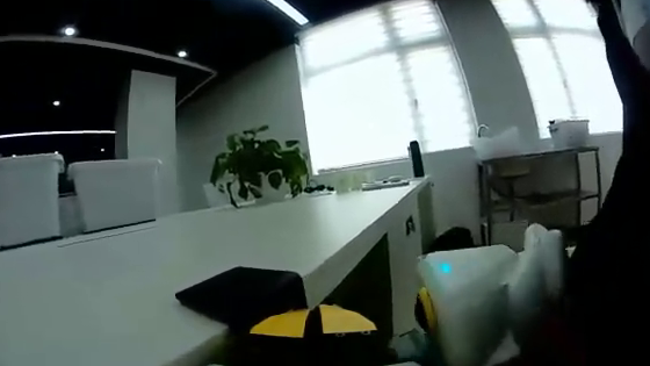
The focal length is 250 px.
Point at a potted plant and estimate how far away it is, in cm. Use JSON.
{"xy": [254, 162], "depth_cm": 95.0}
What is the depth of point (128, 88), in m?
2.276
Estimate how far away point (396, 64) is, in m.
2.176
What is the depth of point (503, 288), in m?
0.068
